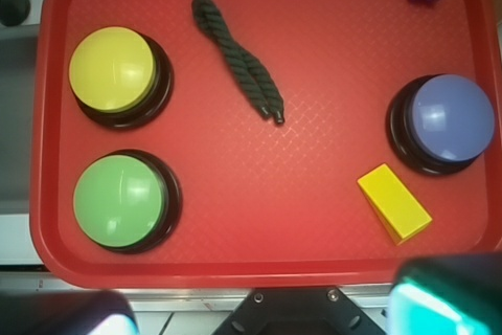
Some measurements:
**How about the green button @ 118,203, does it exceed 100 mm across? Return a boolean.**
False

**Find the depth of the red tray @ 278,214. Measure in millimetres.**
About 294 mm.

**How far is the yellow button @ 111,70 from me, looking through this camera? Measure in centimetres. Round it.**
About 27 cm.

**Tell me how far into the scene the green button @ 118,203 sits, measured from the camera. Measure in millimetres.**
About 258 mm.

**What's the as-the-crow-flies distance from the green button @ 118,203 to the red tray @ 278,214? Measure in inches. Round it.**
About 5 in.

